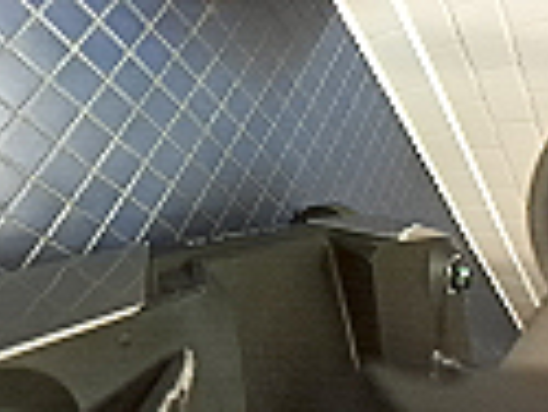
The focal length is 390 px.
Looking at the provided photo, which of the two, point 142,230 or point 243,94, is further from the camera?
point 243,94

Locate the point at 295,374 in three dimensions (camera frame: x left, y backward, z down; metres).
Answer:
(-0.021, -0.389, 0.168)

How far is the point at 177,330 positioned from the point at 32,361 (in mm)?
93

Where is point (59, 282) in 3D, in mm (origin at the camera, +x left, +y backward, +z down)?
(165, -285, 59)

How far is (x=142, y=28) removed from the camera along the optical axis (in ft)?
1.718

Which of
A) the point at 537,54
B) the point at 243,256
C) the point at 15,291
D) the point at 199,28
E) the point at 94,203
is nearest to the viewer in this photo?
the point at 15,291

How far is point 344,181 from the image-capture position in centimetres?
84.6

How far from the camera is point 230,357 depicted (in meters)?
0.297

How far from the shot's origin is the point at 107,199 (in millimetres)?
490

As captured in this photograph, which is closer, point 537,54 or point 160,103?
point 160,103

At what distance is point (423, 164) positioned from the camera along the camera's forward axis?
111.0cm

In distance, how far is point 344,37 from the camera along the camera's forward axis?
84.5 centimetres

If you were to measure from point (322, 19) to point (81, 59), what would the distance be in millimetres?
496

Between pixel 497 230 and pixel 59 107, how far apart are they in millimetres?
1249

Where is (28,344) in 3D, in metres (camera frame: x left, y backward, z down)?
(0.138, -0.206, 0.078)

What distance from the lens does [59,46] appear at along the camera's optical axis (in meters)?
0.451

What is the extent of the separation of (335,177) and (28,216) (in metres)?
0.573

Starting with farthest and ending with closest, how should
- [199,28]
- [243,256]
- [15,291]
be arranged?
1. [199,28]
2. [243,256]
3. [15,291]

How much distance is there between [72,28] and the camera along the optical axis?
461 millimetres

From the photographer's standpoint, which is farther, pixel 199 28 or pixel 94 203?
pixel 199 28

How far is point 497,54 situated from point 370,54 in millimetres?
238

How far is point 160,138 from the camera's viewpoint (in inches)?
21.35

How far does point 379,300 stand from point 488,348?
4.433 ft
